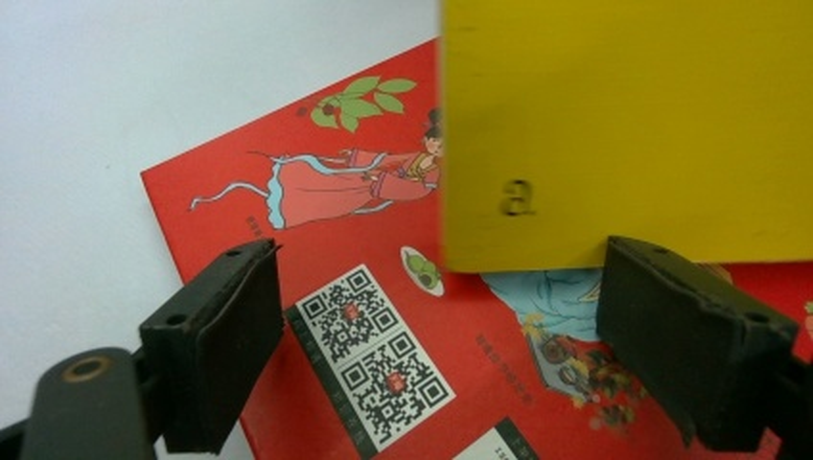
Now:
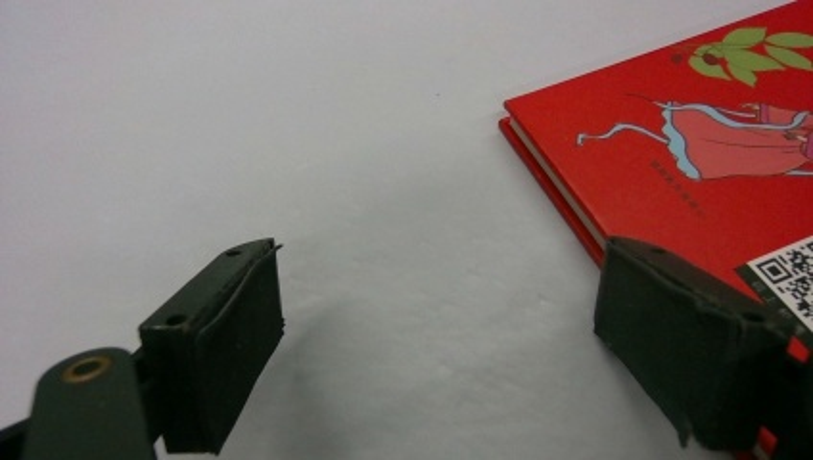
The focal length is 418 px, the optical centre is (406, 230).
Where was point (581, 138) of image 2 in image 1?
[195, 203]
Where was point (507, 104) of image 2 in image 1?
[143, 175]
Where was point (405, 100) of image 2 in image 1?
[76, 176]
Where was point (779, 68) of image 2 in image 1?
[378, 113]
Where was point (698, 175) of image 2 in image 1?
[283, 224]
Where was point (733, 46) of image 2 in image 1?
[350, 96]
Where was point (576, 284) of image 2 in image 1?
hidden
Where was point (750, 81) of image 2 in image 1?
[353, 128]
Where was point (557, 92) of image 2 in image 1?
[188, 158]
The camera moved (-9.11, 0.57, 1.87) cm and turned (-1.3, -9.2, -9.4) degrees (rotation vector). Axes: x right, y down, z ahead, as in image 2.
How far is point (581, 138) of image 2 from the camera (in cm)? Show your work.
In image 1: (195, 203)
Lens distortion: small
Without the rotation = (195, 203) rotated by (1.3, 9.2, 9.4) degrees = (280, 169)
Disparity in x = 280 − 581 = -301 px
Pixels from centre = 280 − 406 = -126 px
Depth = (focal length × move right − pixels from centre × move ahead) ÷ disparity = (418 × (-9.11) − (-126) × 1.87) ÷ (-301) = (-3807.98 − (-235.62)) ÷ (-301) = -3572.36 ÷ (-301) = 11.9 cm
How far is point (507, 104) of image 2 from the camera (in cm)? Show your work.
In image 1: (143, 175)
Lens distortion: small
Without the rotation = (143, 175) rotated by (1.3, 9.2, 9.4) degrees = (240, 136)
Disparity in x = 240 − 507 = -267 px
Pixels from centre = 240 − 406 = -166 px
Depth = (focal length × move right − pixels from centre × move ahead) ÷ disparity = (418 × (-9.11) − (-166) × 1.87) ÷ (-267) = (-3807.98 − (-310.42)) ÷ (-267) = -3497.56 ÷ (-267) = 13.1 cm
